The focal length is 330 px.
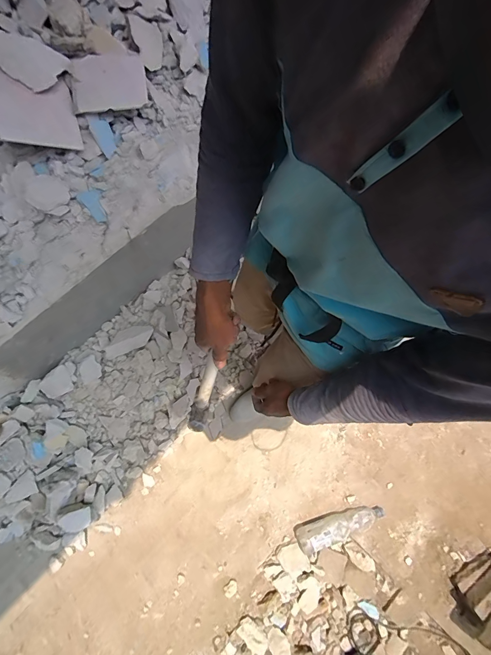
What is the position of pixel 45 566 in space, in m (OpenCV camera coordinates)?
(-0.779, 0.933, 1.295)

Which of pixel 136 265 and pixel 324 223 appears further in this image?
pixel 136 265

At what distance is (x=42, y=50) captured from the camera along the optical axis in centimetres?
92.5

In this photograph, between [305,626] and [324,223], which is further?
[305,626]

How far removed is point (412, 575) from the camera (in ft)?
4.353

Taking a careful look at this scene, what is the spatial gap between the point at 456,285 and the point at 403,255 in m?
0.041

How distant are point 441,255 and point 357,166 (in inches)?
3.21

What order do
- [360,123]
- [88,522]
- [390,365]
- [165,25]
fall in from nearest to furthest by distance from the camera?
[360,123]
[390,365]
[165,25]
[88,522]

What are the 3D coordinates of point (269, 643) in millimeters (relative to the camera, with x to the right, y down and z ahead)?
(90, 1179, 1240)

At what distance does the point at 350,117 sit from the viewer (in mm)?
203

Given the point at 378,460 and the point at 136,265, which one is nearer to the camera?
the point at 136,265

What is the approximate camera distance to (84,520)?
1.235m

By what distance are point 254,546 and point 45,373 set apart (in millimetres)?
1071

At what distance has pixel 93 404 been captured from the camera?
1.323 m

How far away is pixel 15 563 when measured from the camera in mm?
1299

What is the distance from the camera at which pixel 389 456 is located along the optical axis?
4.661 feet

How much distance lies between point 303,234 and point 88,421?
1.300 m

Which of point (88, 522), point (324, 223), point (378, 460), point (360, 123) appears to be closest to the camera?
point (360, 123)

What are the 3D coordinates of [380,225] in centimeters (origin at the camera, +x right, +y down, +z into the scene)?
(10.0, -7.6, 24.6)

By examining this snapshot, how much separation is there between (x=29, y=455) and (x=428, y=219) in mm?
1467

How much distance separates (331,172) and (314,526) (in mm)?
1393

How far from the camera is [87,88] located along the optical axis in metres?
0.951

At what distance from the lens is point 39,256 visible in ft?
3.227
